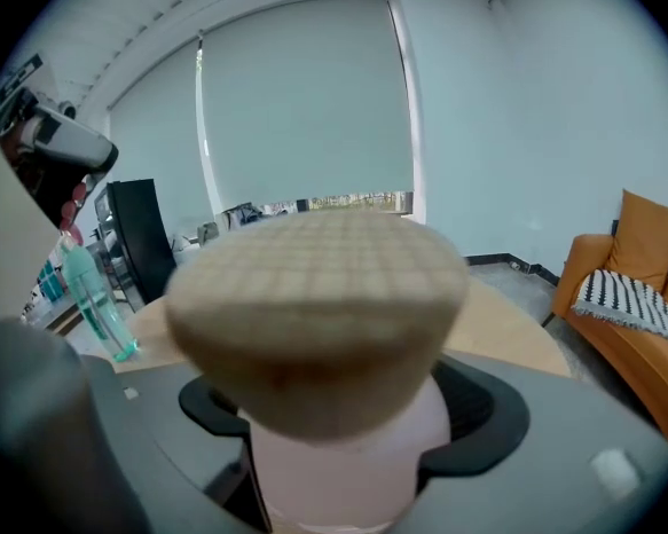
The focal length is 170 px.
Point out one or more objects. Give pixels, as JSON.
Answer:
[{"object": "round cork lid", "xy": [317, 308]}]

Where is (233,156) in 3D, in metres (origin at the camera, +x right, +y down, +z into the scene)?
(-0.857, -0.922, 1.196)

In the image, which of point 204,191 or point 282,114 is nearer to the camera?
point 282,114

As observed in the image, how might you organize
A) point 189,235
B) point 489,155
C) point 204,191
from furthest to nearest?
point 189,235
point 204,191
point 489,155

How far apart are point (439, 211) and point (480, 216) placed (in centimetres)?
39.7

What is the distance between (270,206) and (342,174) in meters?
0.66

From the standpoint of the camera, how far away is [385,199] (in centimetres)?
145.8

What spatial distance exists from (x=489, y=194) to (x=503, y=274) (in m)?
0.68

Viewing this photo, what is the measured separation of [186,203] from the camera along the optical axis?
1.38 metres

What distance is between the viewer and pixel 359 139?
1.08 meters

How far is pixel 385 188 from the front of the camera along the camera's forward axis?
1219 millimetres

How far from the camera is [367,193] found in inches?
49.36

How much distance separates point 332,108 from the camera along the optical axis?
99.5 cm

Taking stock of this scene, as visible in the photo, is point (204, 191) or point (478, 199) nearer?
point (478, 199)

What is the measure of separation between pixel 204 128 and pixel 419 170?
1847 mm

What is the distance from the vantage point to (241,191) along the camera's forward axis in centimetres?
133.4

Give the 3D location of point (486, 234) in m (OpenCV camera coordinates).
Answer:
(1.279, -0.274, 1.141)

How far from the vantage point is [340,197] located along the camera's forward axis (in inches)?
55.32
